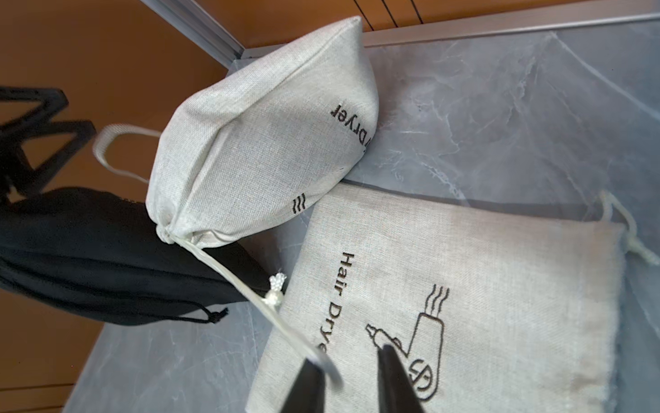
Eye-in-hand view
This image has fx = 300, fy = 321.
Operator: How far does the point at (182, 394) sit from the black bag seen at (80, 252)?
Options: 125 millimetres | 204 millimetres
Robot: 204 millimetres
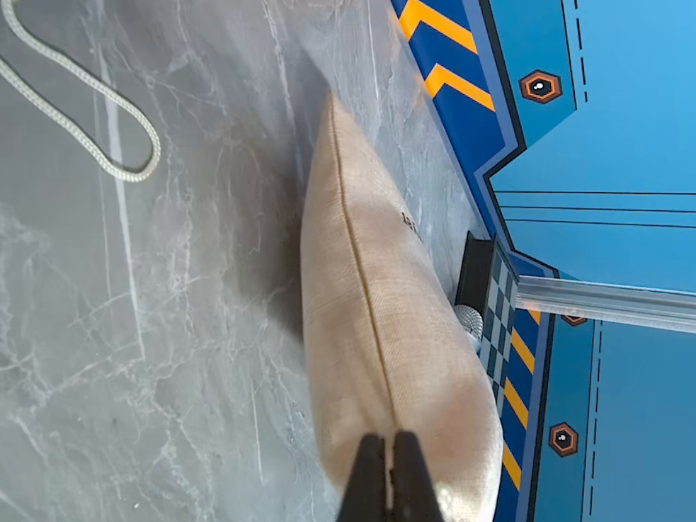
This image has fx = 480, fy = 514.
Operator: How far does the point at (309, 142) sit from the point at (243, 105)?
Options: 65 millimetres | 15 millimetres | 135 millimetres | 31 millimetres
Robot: 65 millimetres
